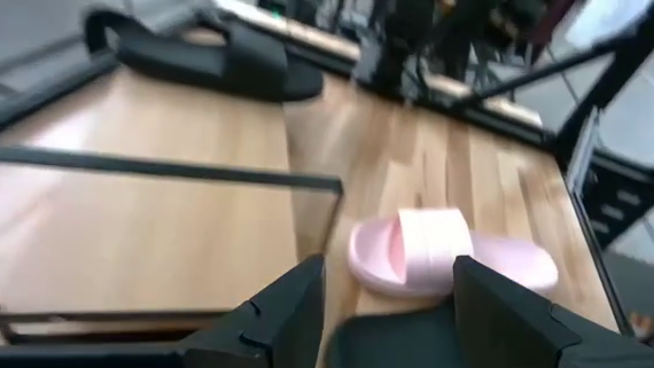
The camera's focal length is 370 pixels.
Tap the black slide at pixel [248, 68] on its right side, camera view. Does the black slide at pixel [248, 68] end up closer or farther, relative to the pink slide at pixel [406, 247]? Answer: Farther
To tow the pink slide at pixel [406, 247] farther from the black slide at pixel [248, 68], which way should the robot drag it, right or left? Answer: Right
